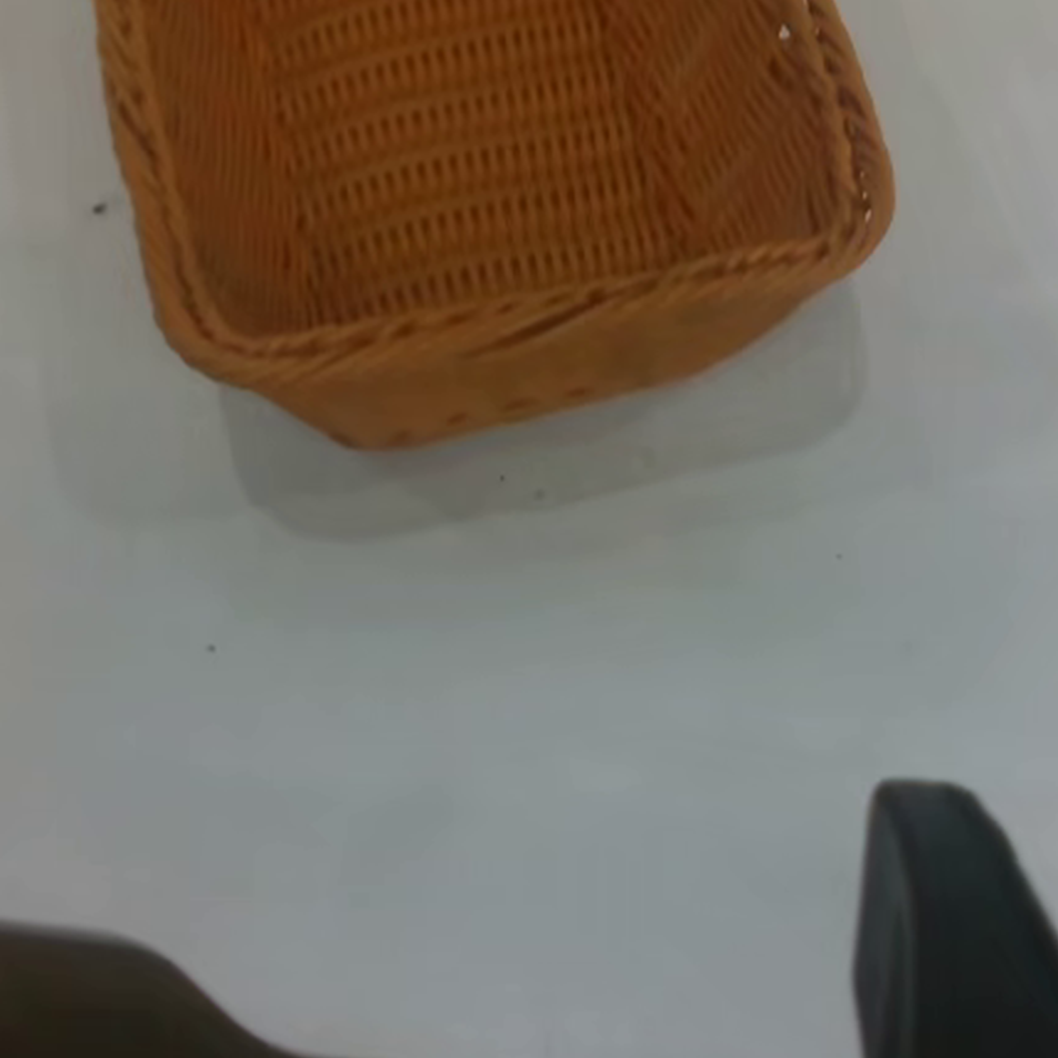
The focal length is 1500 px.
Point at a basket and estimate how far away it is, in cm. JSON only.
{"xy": [531, 344], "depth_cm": 38.0}
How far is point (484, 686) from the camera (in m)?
0.444
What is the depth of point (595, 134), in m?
0.513
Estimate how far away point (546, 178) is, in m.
0.507
